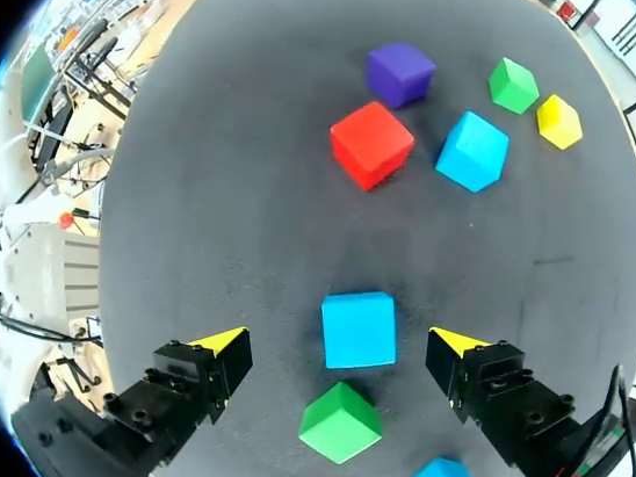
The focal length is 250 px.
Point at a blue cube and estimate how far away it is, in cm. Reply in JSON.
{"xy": [360, 330], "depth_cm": 9.7}
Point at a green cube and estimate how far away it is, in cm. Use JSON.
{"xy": [338, 421], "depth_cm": 9.3}
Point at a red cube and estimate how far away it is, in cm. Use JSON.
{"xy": [371, 146], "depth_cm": 10.6}
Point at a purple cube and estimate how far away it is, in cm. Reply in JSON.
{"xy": [400, 73], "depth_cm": 11.0}
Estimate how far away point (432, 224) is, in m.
0.133
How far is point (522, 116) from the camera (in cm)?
14.1
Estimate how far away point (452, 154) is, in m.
0.113
